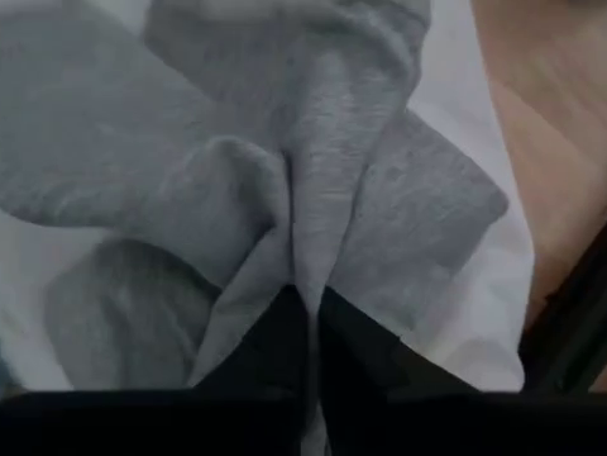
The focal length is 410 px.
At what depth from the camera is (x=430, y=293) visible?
0.15 m

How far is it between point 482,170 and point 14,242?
0.567 feet

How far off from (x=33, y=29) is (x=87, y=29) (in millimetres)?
17

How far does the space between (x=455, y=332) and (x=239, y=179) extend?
0.10 m

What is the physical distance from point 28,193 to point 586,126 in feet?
0.72

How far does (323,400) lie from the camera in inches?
3.49

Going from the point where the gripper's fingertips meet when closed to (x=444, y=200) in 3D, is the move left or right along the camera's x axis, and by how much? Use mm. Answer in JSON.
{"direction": "right", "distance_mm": 45}

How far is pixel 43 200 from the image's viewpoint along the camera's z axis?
124 millimetres

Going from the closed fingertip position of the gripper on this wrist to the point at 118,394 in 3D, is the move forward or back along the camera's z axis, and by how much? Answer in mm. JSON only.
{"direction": "back", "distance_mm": 75}

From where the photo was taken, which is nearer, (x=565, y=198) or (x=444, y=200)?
(x=444, y=200)

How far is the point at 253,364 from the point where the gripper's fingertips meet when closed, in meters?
0.05

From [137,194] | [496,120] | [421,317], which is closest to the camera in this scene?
[137,194]

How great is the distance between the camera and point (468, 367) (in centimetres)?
15.2

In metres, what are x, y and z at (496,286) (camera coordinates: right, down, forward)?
(0.072, 0.022, 0.162)

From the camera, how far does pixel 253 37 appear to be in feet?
0.45

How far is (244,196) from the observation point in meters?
0.13

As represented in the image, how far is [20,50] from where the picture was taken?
0.13m

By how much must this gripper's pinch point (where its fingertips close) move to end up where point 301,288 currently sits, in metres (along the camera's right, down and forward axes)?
(-0.003, -0.004, -0.008)

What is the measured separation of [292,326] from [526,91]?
0.519ft

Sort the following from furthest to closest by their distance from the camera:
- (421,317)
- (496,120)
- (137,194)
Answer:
(496,120)
(421,317)
(137,194)

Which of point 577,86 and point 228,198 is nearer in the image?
point 228,198

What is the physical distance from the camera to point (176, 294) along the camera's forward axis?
0.14 meters

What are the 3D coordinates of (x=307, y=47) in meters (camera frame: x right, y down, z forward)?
(0.001, -0.058, 0.135)

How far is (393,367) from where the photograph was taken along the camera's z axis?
0.07 m

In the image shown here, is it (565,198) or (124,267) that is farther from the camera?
(565,198)

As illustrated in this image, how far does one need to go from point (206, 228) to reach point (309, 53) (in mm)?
65

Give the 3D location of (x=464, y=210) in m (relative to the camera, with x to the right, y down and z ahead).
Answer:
(0.055, -0.006, 0.146)
